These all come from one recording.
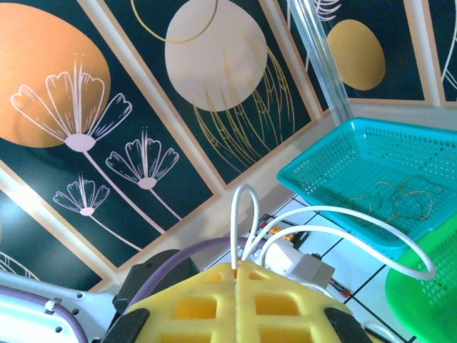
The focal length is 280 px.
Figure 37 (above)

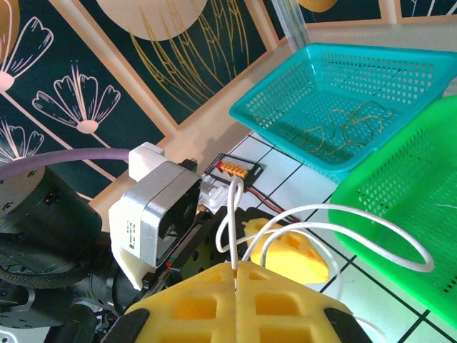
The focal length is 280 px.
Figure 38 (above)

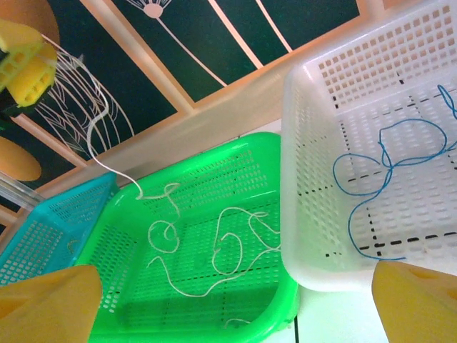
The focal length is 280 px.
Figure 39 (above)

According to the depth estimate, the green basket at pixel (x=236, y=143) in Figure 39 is 405 millimetres from the camera.
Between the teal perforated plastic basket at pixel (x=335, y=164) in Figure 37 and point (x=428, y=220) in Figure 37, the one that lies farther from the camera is the teal perforated plastic basket at pixel (x=335, y=164) in Figure 37.
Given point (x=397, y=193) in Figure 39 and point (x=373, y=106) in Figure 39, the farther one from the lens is point (x=373, y=106) in Figure 39.
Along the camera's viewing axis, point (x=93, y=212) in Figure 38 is 213 millimetres out.
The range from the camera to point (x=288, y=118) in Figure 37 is 778 millimetres.
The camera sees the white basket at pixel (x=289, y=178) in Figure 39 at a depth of 297 millimetres.
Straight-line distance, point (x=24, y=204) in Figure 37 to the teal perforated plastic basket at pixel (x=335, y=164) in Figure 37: 723 millimetres.
